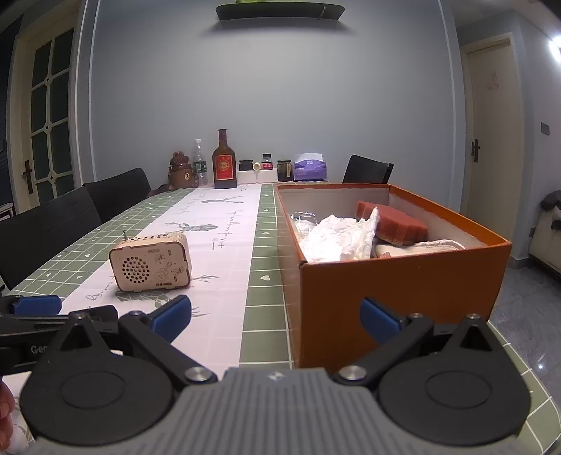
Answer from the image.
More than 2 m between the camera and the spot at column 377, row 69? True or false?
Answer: false
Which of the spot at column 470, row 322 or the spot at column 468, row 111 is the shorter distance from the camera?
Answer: the spot at column 470, row 322
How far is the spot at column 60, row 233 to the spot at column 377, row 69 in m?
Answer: about 1.484 m
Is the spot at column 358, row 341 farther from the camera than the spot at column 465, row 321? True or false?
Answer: true
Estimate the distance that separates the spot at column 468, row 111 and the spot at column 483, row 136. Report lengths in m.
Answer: about 0.299 m
